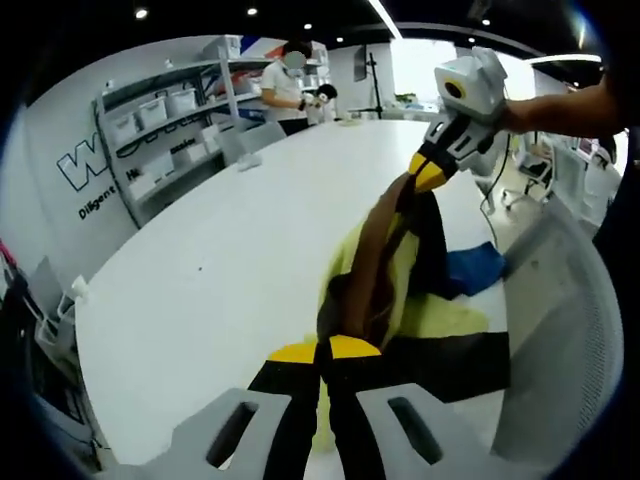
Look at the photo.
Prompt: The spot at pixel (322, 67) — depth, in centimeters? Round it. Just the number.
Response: 370

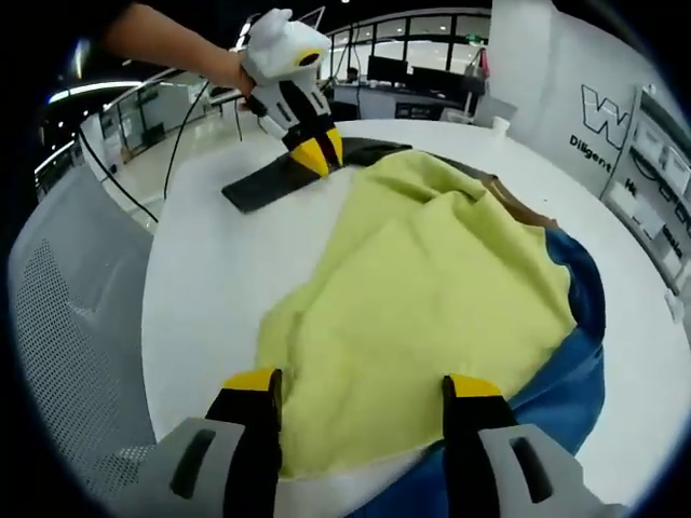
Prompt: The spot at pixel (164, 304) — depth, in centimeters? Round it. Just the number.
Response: 14

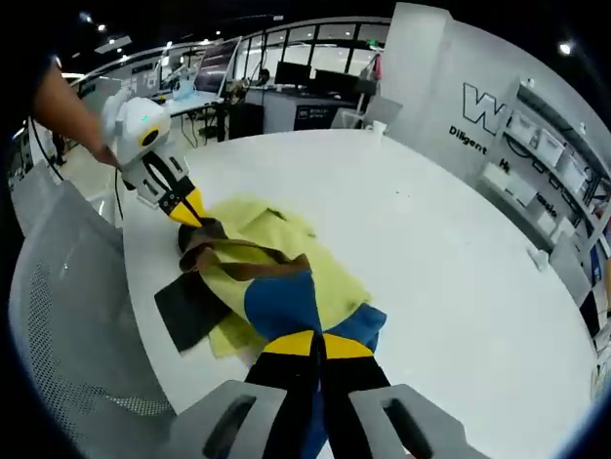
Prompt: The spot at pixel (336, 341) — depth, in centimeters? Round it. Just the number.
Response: 9

